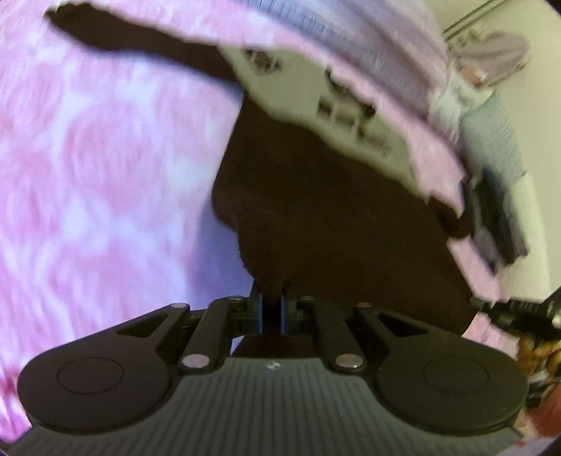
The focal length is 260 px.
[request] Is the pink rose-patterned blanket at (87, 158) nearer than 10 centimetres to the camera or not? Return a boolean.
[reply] False
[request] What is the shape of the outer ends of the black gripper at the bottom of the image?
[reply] Rounded
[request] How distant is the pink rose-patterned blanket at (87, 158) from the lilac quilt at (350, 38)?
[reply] 63 centimetres
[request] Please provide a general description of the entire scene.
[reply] A black gripper is positioned over a dark brown garment with a lighter grey-beige section, which is spread across pink and white patterned bedding. Pale, pillow-like items and a dark object lie toward the upper right. Part of another device or hand is visible at the right edge.
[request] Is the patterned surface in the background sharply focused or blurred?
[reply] Blurred
